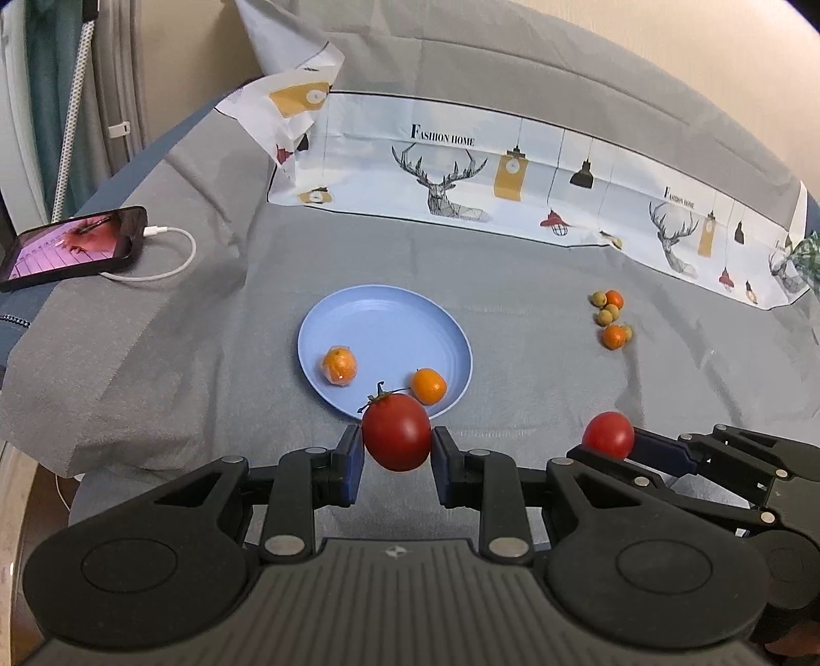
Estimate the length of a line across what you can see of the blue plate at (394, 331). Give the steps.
Real size ≈ 19.5 cm
Edges: (298, 353), (471, 350)
Size in the image = √((471 − 298)² + (353 − 350)²) = 173 px
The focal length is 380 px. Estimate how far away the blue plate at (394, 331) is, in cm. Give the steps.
Depth = focal length × real size / size in the image = 380 × 19.5 / 173 = 42.8 cm
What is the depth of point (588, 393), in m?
0.453
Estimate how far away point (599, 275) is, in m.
0.628
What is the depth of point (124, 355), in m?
0.223
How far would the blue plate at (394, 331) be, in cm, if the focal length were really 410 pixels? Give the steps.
Depth = focal length × real size / size in the image = 410 × 19.5 / 173 = 46.2 cm
